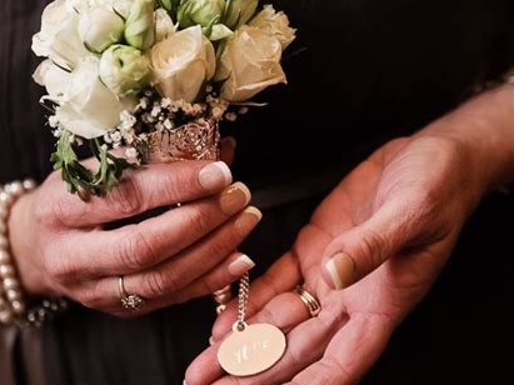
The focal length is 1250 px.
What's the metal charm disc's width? 0.030 m.
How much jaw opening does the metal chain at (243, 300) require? 0.005 m.
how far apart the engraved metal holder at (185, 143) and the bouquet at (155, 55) 0.047 m.
